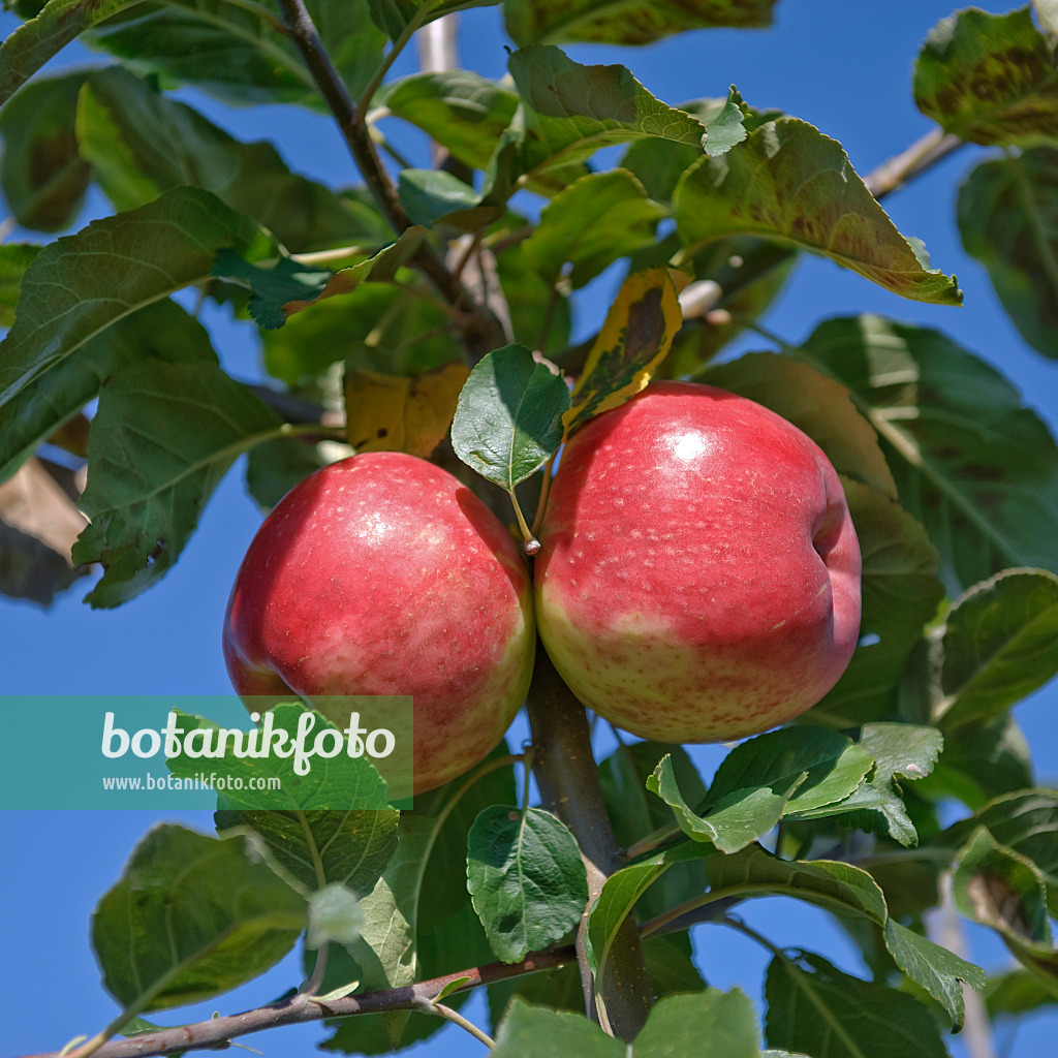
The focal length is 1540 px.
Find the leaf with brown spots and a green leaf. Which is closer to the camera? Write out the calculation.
Leaf with brown spots: at (802, 209), depth ≈ 32.7 cm
Green leaf: at (211, 162), depth ≈ 40.8 cm
Comparison: 32.7 < 40.8
Closer to the camera: leaf with brown spots
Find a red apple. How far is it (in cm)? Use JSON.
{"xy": [697, 566], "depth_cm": 30.1}
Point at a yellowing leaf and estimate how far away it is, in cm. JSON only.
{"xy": [628, 346], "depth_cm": 33.7}
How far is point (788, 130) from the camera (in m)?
0.317
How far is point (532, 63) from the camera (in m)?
0.326
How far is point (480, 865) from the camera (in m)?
0.302
